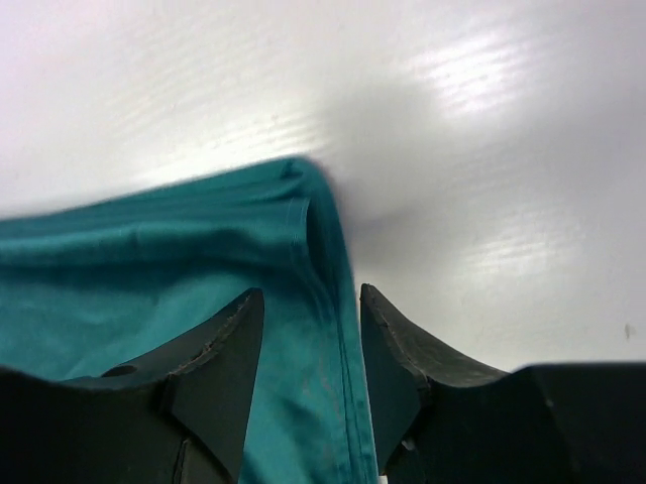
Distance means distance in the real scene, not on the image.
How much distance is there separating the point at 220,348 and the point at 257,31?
0.447ft

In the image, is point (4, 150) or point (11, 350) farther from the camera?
point (11, 350)

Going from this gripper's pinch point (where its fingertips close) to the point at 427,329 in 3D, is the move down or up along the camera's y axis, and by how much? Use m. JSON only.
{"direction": "down", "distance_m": 0.021}

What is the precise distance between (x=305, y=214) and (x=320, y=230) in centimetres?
1.2

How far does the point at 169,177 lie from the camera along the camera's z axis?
191 millimetres

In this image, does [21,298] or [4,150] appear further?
[21,298]

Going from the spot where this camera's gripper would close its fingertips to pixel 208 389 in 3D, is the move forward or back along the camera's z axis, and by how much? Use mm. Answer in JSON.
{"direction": "back", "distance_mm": 73}

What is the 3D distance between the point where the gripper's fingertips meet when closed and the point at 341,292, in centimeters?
4.2

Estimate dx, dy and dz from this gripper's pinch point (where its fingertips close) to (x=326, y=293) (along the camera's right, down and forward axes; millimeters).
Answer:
(6, 4, 39)

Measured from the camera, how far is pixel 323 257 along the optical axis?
184 mm

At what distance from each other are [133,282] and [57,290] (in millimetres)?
50

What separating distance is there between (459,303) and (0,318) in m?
0.257

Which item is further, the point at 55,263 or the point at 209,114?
the point at 55,263

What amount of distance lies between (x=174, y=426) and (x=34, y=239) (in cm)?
19.4

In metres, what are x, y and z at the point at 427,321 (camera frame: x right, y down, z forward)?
(0.049, 0.036, 0.190)

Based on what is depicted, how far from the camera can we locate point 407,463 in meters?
0.068

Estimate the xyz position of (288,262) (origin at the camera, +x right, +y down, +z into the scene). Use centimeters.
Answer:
(-1.7, 0.8, 18.1)

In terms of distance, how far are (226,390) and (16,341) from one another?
0.219 m

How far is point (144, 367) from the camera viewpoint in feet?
0.251

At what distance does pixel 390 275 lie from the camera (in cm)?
18.7

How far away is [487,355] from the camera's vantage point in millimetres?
190

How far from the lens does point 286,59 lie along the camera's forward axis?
167 mm

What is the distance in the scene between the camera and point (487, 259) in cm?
17.7

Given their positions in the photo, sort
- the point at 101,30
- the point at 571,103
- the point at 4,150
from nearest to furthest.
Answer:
the point at 571,103
the point at 101,30
the point at 4,150

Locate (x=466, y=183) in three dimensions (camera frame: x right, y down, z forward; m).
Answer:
(0.060, -0.026, 0.169)

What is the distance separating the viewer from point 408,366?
0.076 m

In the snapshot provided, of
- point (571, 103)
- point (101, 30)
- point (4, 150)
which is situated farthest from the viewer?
point (4, 150)
